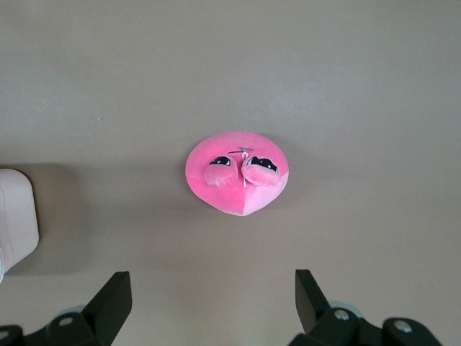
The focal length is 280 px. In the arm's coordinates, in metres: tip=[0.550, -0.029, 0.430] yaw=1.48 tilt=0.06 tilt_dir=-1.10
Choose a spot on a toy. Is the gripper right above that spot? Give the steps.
Toy: pixel (238, 171)
Where the gripper would land: (232, 185)
Offset right in the picture ≈ 0.009 m
Offset up in the picture ≈ 0.023 m
Picture right, in the arm's axes = (cos(yaw), sin(yaw)) = (cos(1.48), sin(1.48)) = (0.091, 0.996)
Picture up, in the arm's axes = (-sin(yaw), cos(yaw)) = (-0.996, 0.091)
Move = offset right × picture right + offset up × picture up = 0.009 × (0.091, 0.996) + 0.023 × (-0.996, 0.091) = (-0.022, 0.011) m
Target = tip + move = (0.550, -0.029) + (-0.022, 0.011) = (0.528, -0.018) m
Length of the move = √((-0.022)² + 0.011²) = 0.025 m
Lined up (within 0.02 m)? 0.025 ≥ 0.02, so no
